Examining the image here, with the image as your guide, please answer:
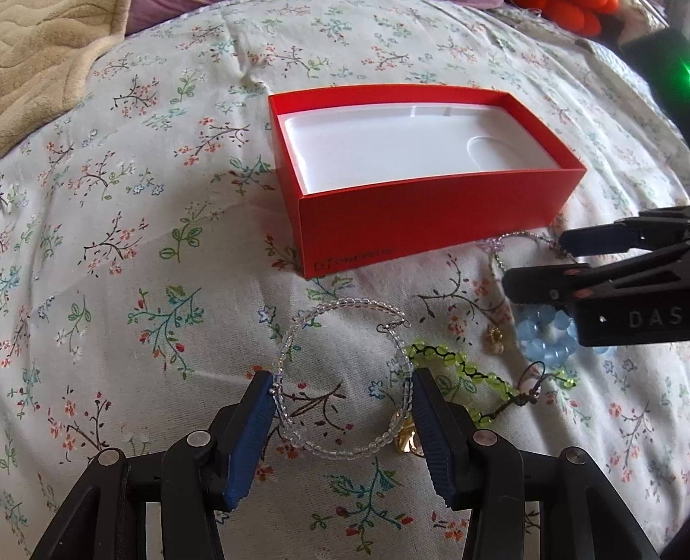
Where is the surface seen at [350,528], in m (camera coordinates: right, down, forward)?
(0.002, 0.101, 0.105)

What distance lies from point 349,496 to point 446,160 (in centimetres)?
18.0

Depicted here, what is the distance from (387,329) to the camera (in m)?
0.151

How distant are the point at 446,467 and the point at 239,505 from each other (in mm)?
95

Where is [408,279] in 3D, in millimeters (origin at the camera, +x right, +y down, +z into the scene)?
(33, -5, 161)

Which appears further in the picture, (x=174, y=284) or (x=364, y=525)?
(x=174, y=284)

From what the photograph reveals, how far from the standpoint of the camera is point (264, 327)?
14.3 centimetres

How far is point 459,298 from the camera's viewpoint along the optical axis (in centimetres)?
15.9

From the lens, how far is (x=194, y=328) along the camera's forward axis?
142 mm

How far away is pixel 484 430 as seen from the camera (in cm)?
7.5

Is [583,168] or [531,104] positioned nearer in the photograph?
[583,168]

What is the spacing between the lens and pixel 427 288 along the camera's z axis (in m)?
0.160

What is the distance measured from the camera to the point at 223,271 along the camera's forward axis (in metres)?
0.155

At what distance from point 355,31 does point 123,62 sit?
0.935 feet

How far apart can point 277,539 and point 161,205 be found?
0.199m

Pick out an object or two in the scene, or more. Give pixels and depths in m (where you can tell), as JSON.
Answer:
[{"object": "beige blanket", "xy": [43, 64]}, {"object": "blue bead bracelet", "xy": [548, 340]}, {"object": "green bead bracelet", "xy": [456, 366]}, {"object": "red box", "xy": [431, 215], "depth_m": 0.143}, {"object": "gold trinket", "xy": [408, 439], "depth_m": 0.125}, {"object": "clear bead bracelet", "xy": [345, 306]}]

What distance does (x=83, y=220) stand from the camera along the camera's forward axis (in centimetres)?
17.1

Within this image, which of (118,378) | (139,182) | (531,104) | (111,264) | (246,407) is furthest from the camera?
(531,104)
